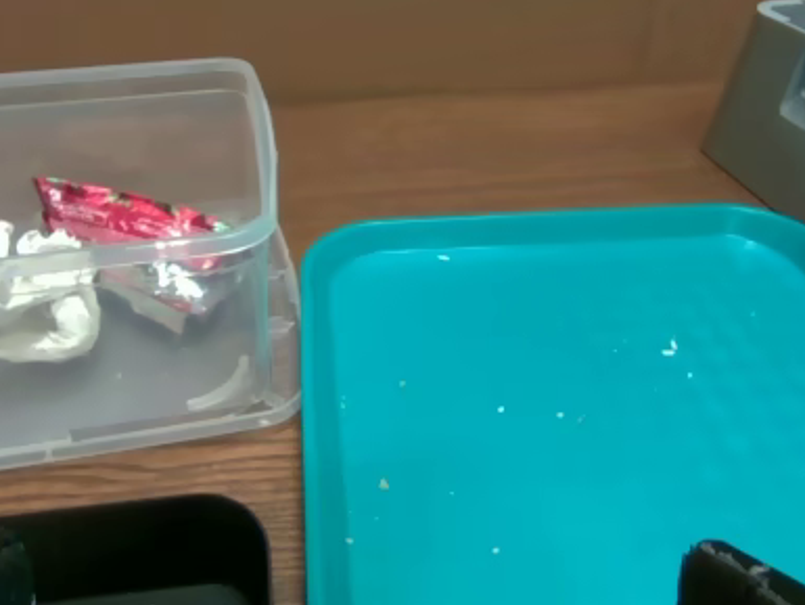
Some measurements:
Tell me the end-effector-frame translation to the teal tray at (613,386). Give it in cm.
The TCP reaches the teal tray at (613,386) after a tool-frame translation of 12.1 cm right, 9.4 cm down and 20.5 cm forward.

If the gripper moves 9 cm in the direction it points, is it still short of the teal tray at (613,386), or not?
yes

